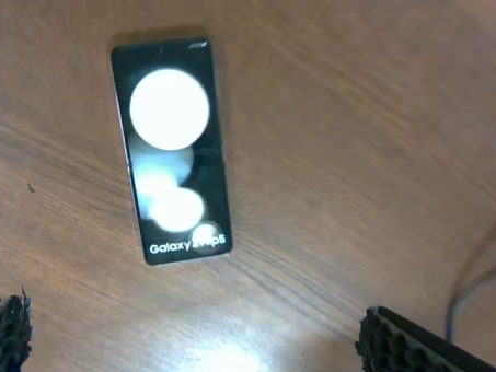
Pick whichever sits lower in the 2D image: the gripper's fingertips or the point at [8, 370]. The point at [8, 370].
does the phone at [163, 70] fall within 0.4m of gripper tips Yes.
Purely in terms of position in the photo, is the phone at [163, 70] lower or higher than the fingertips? Higher.
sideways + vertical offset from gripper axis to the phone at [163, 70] Left 0.027m, then up 0.043m.
